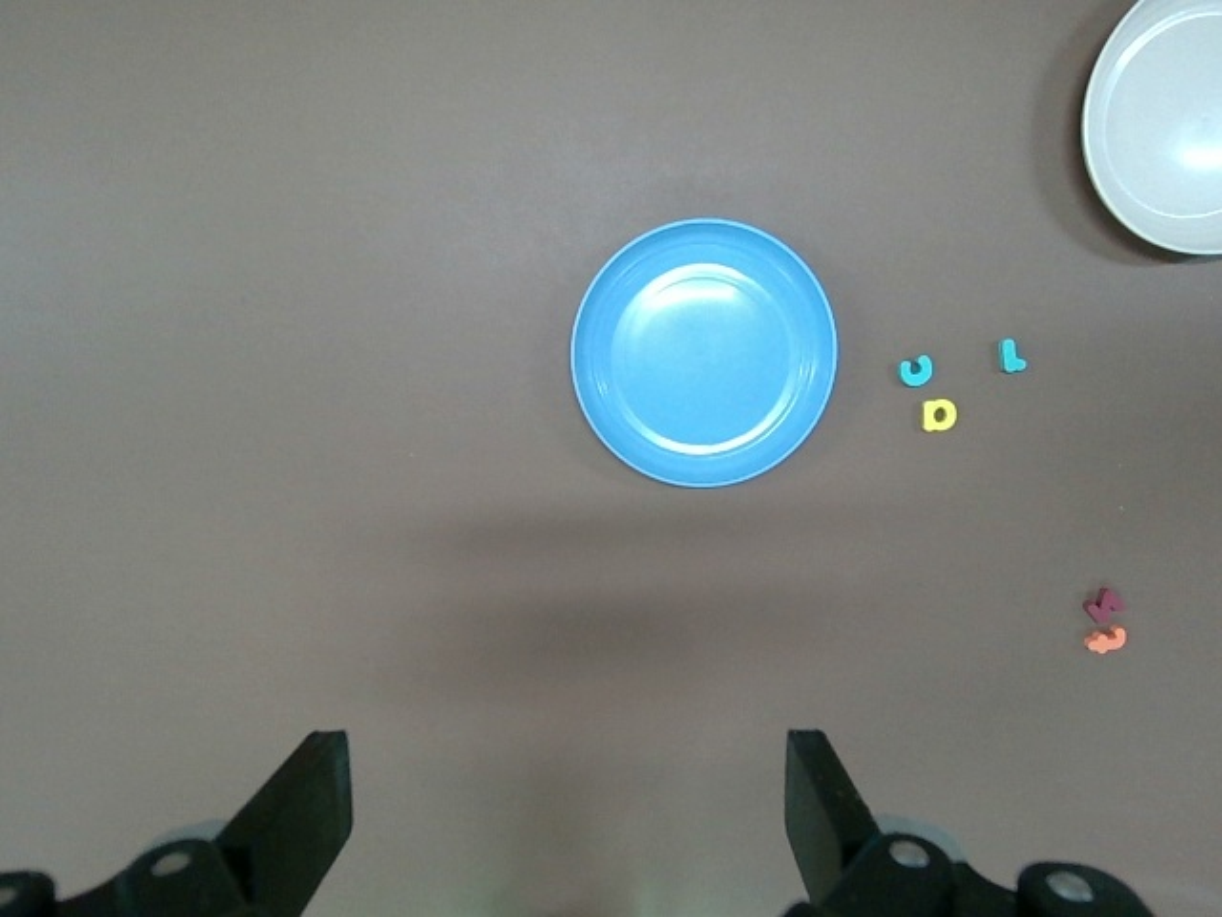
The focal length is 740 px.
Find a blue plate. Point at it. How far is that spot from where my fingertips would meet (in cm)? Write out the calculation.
Where the fingertips would meet: at (570, 746), depth: about 16.4 cm
Blue plate: at (707, 325), depth: about 56.3 cm
Ahead = object depth - fingertip depth = 56.3 - 16.4 = 39.9 cm
Right of the fingertips: about 7.9 cm
Down from the fingertips: about -17.0 cm
Straight-line distance = sqrt(ahead^2 + right^2 + down^2) = sqrt(39.9^2 + 7.9^2 + (-17.0)^2) = 44.1 cm
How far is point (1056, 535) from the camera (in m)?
0.59
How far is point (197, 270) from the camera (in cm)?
56.1
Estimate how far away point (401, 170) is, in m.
0.55
